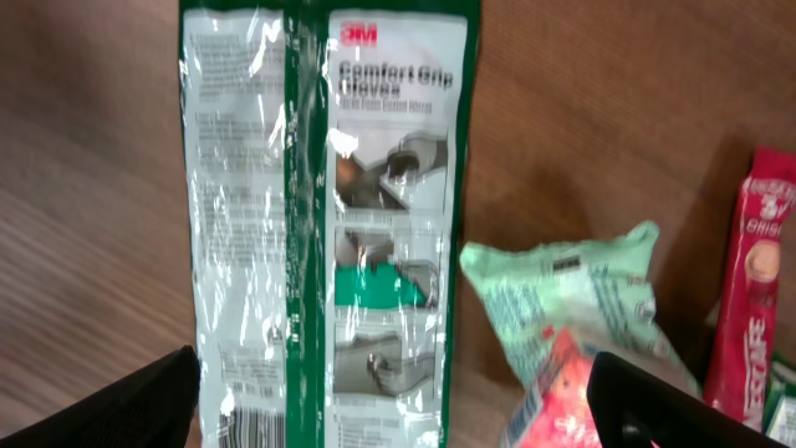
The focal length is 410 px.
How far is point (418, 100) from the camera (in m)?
0.18
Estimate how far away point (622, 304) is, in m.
0.16
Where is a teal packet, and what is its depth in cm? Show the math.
Location: (570, 285)
Endpoints: (488, 316), (654, 294)
Apparent size = √((654 − 488)² + (316 − 294)²) = 167 px
Physical size ≈ 6.6 cm
Depth = focal length × physical size / apparent size = 410 × 6.6 / 167 = 16.2 cm
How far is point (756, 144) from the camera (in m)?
0.18
